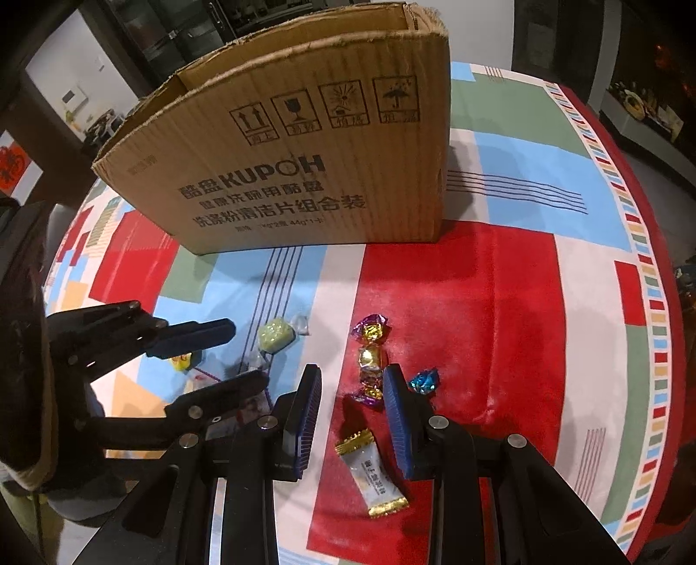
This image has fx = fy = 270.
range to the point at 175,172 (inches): 4.9
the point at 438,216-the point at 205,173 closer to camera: point at 205,173
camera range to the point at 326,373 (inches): 6.8
